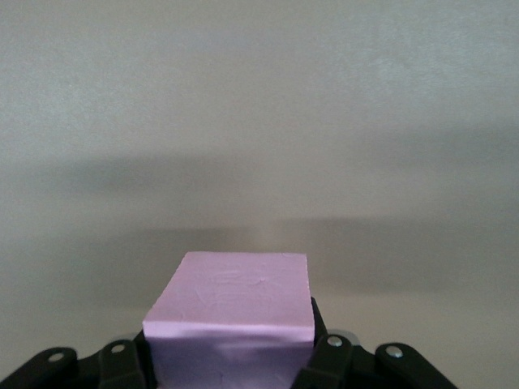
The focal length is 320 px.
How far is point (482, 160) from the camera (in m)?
0.244
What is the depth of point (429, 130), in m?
0.240
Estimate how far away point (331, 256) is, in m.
0.269
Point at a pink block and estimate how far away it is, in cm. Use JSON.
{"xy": [229, 324], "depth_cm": 10.9}
